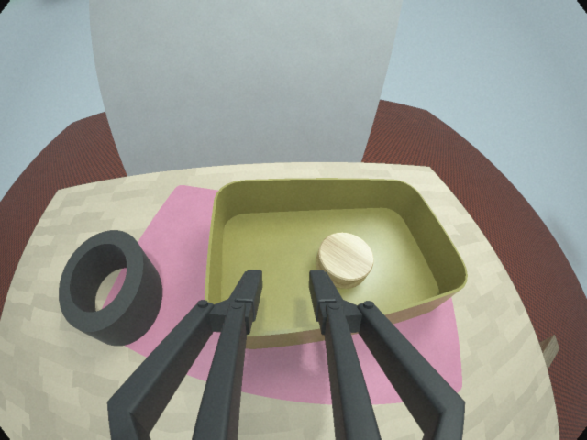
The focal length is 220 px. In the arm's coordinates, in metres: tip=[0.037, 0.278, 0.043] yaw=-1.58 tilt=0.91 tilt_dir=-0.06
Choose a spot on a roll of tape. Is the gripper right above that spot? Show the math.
Roll of tape: at (130, 301)
Where the gripper would land if lowered straight down: (279, 320)
Error right in the image ≈ -0.126 m
Error up in the image ≈ -0.014 m, after correcting for the viewing angle (in raw pixels, the point is above the landing spot)
Image right, in the arm's axes = (cos(yaw), sin(yaw)) = (cos(-1.58), sin(-1.58)) = (-0.009, -1.000)
Image up, in the arm's axes = (-sin(yaw), cos(yaw)) = (1.000, -0.009)
Move = error right × image right + error up × image up = -0.126 × (-0.009, -1.000) + (-0.014) × (1.000, -0.009) = (-0.013, 0.126) m
New position = tip + move = (0.037, 0.278) + (-0.013, 0.126) = (0.024, 0.404) m
Length of the move = √((-0.013)² + 0.126²) = 0.127 m
Lined up (within 0.02 m)? 0.127 ≥ 0.02, so no
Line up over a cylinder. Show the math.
Cylinder: at (345, 259)
Where the gripper would land if lowered straight down: (279, 320)
Error right in the image ≈ 0.064 m
Error up in the image ≈ 0.057 m
Image right, in the arm's axes = (cos(yaw), sin(yaw)) = (cos(-1.58), sin(-1.58)) = (-0.009, -1.000)
Image up, in the arm's axes = (-sin(yaw), cos(yaw)) = (1.000, -0.009)
Move = error right × image right + error up × image up = 0.064 × (-0.009, -1.000) + 0.057 × (1.000, -0.009) = (0.056, -0.065) m
New position = tip + move = (0.037, 0.278) + (0.056, -0.065) = (0.093, 0.213) m
Length of the move = √(0.056² + (-0.065)²) = 0.086 m
Lined up to begin with (within 0.02 m)? 0.086 ≥ 0.02, so no
